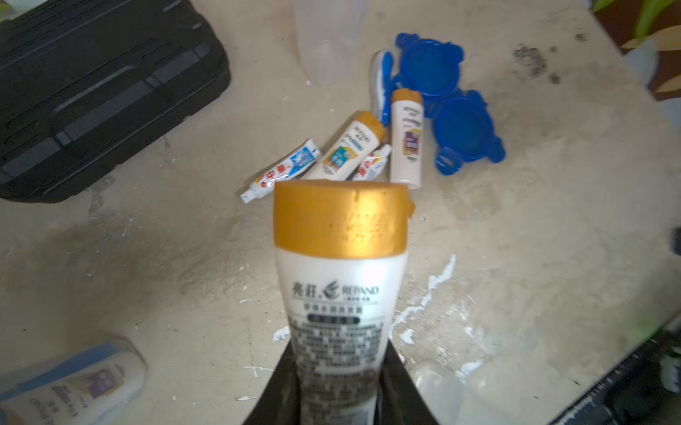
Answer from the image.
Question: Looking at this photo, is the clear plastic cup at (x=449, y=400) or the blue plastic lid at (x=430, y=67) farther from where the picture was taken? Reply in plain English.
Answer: the blue plastic lid

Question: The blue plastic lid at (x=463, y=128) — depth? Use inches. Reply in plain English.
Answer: The camera is 12.5 inches from the blue plastic lid at (x=463, y=128).

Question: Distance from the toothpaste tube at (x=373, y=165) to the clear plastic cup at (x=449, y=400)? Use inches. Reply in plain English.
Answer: Roughly 10.2 inches.

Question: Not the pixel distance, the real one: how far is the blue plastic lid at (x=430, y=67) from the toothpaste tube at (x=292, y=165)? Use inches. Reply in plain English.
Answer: Looks like 9.2 inches.

